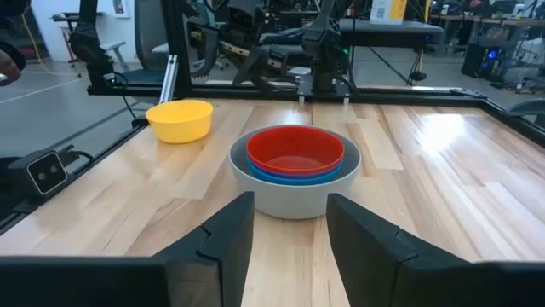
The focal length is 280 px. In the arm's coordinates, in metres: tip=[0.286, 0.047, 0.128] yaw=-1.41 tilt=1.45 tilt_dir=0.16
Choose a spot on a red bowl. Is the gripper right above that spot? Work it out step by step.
Red bowl: pixel (290, 149)
Going straight down, the gripper lands: below the picture
Error right in the picture ≈ 0.016 m
Error up in the picture ≈ 0.256 m
Picture right, in the arm's axes = (cos(yaw), sin(yaw)) = (cos(-1.41), sin(-1.41)) = (0.160, -0.987)
Picture up, in the arm's axes = (-sin(yaw), cos(yaw)) = (0.987, 0.160)
Move = error right * picture right + error up * picture up = 0.016 * (0.160, -0.987) + 0.256 * (0.987, 0.160) = (0.255, 0.025) m
Goal = tip + move = (0.286, 0.047) + (0.255, 0.025) = (0.541, 0.072) m
Distance to move = sqrt(0.255^2 + 0.025^2) = 0.256 m
Lined up (within 0.02 m)? 0.256 >= 0.02, so no
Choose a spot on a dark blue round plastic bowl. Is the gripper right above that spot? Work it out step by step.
Dark blue round plastic bowl: pixel (318, 179)
Going straight down, the gripper lands: below the picture
Error right in the picture ≈ 0.038 m
Error up in the picture ≈ 0.156 m
Picture right, in the arm's axes = (cos(yaw), sin(yaw)) = (cos(-1.41), sin(-1.41)) = (0.160, -0.987)
Picture up, in the arm's axes = (-sin(yaw), cos(yaw)) = (0.987, 0.160)
Move = error right * picture right + error up * picture up = 0.038 * (0.160, -0.987) + 0.156 * (0.987, 0.160) = (0.160, -0.013) m
Goal = tip + move = (0.286, 0.047) + (0.160, -0.013) = (0.446, 0.034) m
Distance to move = sqrt(0.160^2 + (-0.013)^2) = 0.161 m
Lined up (within 0.02 m)? 0.161 >= 0.02, so no
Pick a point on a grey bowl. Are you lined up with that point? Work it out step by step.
Grey bowl: pixel (286, 201)
Going straight down, the gripper lands: below the picture
Error right in the picture ≈ 0.005 m
Error up in the picture ≈ 0.141 m
Picture right, in the arm's axes = (cos(yaw), sin(yaw)) = (cos(-1.41), sin(-1.41)) = (0.160, -0.987)
Picture up, in the arm's axes = (-sin(yaw), cos(yaw)) = (0.987, 0.160)
Move = error right * picture right + error up * picture up = 0.005 * (0.160, -0.987) + 0.141 * (0.987, 0.160) = (0.140, 0.018) m
Goal = tip + move = (0.286, 0.047) + (0.140, 0.018) = (0.426, 0.065) m
Distance to move = sqrt(0.140^2 + 0.018^2) = 0.141 m
Lined up (within 0.02 m)? 0.141 >= 0.02, so no
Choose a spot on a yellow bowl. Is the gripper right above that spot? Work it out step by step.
Yellow bowl: pixel (176, 124)
Going straight down, the gripper lands: below the picture
Error right in the picture ≈ -0.169 m
Error up in the picture ≈ 0.344 m
Picture right, in the arm's axes = (cos(yaw), sin(yaw)) = (cos(-1.41), sin(-1.41)) = (0.160, -0.987)
Picture up, in the arm's axes = (-sin(yaw), cos(yaw)) = (0.987, 0.160)
Move = error right * picture right + error up * picture up = -0.169 * (0.160, -0.987) + 0.344 * (0.987, 0.160) = (0.312, 0.222) m
Goal = tip + move = (0.286, 0.047) + (0.312, 0.222) = (0.598, 0.269) m
Distance to move = sqrt(0.312^2 + 0.222^2) = 0.383 m
Lined up (within 0.02 m)? 0.383 >= 0.02, so no
